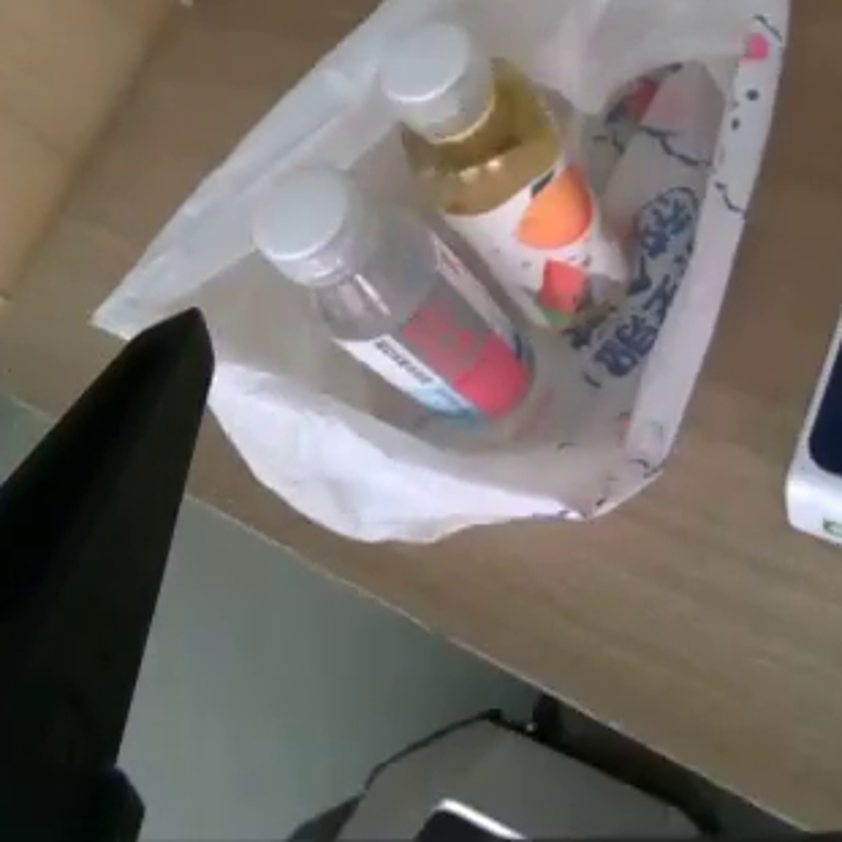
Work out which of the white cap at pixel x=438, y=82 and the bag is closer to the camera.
the white cap
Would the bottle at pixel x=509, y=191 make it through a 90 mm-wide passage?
yes
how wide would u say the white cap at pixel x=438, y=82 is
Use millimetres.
37 mm
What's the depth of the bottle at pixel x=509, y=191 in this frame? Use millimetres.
354 mm
